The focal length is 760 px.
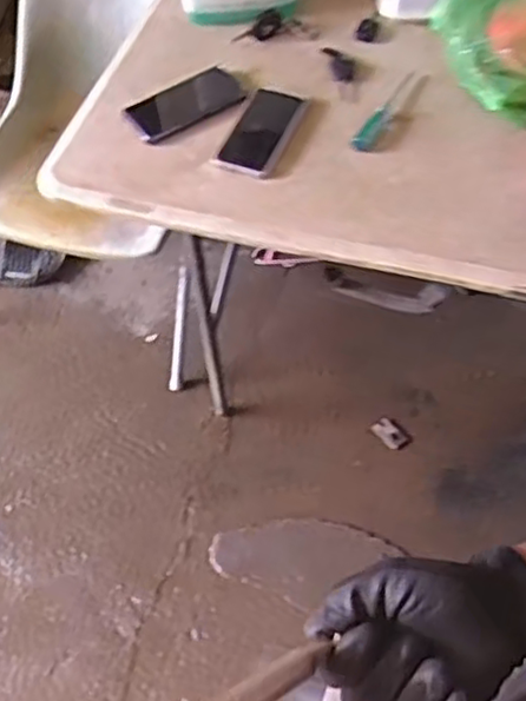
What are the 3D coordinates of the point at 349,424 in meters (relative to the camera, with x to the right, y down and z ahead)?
(0.189, 0.161, 1.647)

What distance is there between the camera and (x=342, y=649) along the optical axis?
1.362 ft

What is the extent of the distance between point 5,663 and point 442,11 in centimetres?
135.7

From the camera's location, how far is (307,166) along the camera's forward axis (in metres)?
1.029

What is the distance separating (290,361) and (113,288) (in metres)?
0.467

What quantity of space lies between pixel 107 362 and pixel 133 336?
0.086m

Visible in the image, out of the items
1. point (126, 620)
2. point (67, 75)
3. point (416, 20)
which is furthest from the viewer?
point (67, 75)

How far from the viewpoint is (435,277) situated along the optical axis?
0.926 m

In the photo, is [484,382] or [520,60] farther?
[484,382]

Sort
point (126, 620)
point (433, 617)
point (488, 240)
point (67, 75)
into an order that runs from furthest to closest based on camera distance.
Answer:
point (67, 75) → point (126, 620) → point (488, 240) → point (433, 617)

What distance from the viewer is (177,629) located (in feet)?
4.716

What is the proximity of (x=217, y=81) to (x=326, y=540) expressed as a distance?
883 mm

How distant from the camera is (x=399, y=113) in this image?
43.89 inches

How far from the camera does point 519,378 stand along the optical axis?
1835mm

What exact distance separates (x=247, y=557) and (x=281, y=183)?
80.1 centimetres

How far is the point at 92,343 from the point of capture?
1.817m

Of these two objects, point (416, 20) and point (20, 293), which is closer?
point (416, 20)

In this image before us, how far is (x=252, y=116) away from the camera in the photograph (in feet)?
4.603

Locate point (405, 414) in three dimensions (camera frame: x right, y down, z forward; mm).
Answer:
(310, 139, 1646)

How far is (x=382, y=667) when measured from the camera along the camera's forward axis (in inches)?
16.14

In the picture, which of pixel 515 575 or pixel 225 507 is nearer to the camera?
pixel 515 575

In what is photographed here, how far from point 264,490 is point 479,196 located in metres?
0.824

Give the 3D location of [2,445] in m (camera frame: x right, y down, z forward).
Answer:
(-0.564, 0.208, 1.668)
